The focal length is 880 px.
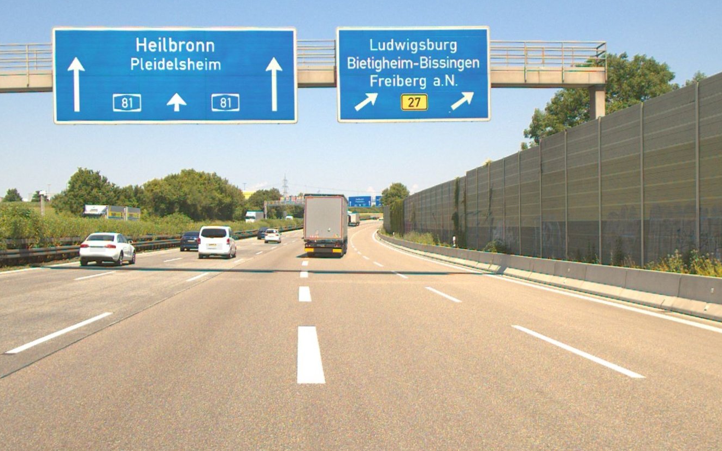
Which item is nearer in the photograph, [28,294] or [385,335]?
[385,335]

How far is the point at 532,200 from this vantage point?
4152 cm

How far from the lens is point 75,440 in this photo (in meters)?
6.57

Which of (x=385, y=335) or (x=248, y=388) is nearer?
(x=248, y=388)

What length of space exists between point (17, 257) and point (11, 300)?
20582mm

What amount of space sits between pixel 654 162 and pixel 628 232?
120 inches

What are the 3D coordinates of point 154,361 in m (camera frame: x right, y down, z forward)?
(-2.49, 1.57, 10.65)

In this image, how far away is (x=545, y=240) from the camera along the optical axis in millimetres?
39314

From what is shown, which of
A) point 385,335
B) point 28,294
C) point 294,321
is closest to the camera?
point 385,335

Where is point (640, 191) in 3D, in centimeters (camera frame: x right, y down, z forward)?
(891, -103, 2808)

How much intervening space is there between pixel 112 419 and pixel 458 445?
2.85 metres

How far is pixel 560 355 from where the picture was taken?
11.7 metres

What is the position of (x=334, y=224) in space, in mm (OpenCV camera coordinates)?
(-1689, -45, 56423)

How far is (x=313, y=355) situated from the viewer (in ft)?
37.6

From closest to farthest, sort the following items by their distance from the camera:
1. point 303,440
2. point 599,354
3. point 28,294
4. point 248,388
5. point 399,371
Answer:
point 303,440 < point 248,388 < point 399,371 < point 599,354 < point 28,294

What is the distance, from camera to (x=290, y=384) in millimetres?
9114

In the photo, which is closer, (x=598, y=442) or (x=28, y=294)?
(x=598, y=442)

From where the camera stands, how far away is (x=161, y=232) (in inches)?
2826

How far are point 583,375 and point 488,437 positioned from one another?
3.66 m

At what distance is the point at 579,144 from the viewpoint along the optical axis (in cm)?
3427

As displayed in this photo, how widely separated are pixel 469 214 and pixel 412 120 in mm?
25081

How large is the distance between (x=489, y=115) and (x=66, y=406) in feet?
93.5

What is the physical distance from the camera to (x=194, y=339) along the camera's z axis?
13.0 metres
